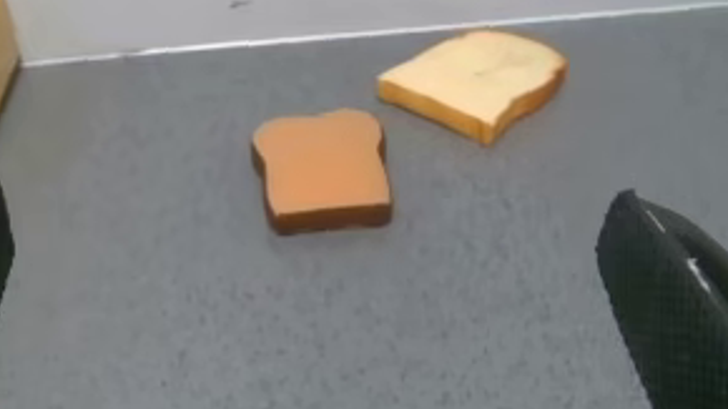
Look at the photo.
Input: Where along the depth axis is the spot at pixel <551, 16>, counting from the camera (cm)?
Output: The spot at pixel <551, 16> sits about 79.8 centimeters away.
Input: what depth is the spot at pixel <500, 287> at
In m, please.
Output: The camera is 0.512 meters from the spot at pixel <500, 287>.
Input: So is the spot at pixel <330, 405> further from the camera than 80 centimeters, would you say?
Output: no
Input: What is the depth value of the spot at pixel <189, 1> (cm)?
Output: 73.7 centimeters.
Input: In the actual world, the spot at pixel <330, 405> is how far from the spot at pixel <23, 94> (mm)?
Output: Estimated: 440 millimeters.
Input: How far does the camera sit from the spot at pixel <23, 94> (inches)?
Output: 27.5 inches or so.
